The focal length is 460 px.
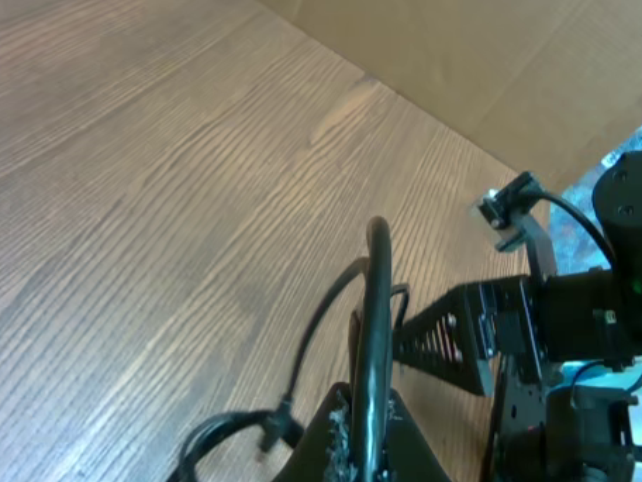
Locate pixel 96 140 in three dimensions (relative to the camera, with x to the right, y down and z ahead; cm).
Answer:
(-25.2, -11.4, 54.9)

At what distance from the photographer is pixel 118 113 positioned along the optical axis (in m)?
0.581

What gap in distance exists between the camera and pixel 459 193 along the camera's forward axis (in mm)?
740

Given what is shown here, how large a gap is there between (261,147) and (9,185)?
0.281 meters

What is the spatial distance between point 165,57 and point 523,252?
2.003ft

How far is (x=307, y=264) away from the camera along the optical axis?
0.553m

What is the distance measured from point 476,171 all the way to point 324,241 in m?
0.369

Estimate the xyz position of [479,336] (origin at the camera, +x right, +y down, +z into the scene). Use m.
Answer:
(0.094, 0.056, 0.262)

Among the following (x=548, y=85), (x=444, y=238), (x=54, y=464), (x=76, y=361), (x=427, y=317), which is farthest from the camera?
(x=548, y=85)

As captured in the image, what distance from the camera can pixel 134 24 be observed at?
0.682m

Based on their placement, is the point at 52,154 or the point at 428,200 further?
the point at 428,200

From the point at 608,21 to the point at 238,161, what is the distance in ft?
1.866

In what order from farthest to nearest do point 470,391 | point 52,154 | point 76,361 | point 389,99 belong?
point 389,99 → point 52,154 → point 76,361 → point 470,391

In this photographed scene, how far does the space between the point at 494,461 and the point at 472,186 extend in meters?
0.453

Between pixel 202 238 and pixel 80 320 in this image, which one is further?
pixel 202 238

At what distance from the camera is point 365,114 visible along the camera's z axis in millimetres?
767

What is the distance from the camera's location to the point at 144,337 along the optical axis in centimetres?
44.2

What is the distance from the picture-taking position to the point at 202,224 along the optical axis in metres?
0.532

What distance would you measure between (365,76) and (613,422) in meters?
0.673

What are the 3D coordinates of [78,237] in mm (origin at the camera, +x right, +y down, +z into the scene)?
(-236, -3, 475)

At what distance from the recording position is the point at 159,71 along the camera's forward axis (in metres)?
0.647

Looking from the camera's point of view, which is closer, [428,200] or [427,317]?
[427,317]

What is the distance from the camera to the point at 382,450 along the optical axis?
6.9 cm
